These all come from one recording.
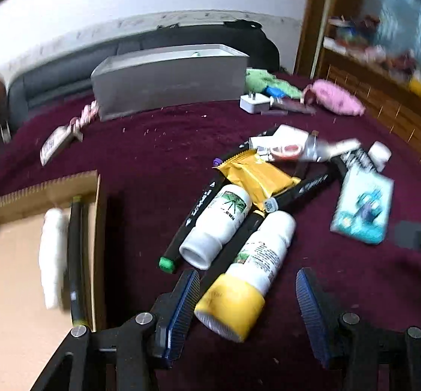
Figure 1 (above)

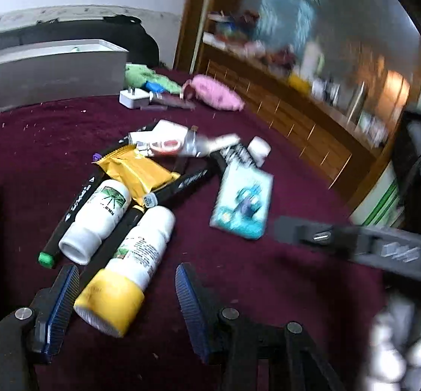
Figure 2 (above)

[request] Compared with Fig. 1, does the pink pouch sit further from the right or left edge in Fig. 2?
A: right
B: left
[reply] A
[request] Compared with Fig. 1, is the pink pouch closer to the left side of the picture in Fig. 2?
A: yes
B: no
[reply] A
